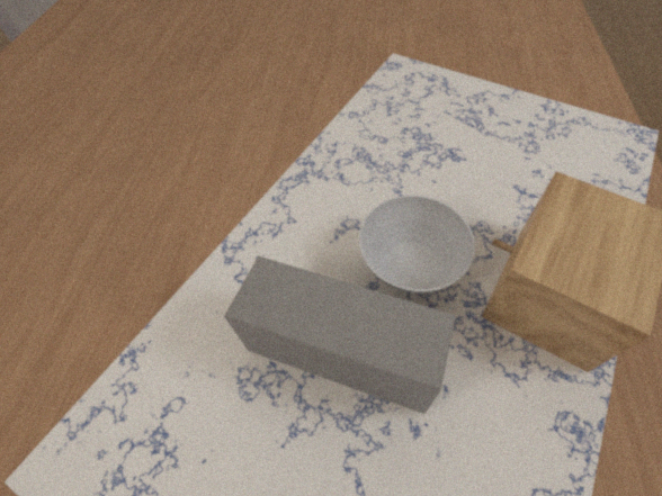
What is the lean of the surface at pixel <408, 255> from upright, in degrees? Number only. 90
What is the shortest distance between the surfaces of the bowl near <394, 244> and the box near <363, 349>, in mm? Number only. 18
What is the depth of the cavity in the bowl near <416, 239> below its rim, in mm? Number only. 34
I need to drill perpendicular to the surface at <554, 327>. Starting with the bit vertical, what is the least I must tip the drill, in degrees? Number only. 90
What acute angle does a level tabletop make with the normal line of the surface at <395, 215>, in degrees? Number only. 28
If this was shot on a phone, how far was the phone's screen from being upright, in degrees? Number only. 57
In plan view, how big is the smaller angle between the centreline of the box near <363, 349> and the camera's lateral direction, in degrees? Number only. 21
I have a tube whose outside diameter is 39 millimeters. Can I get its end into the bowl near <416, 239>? yes
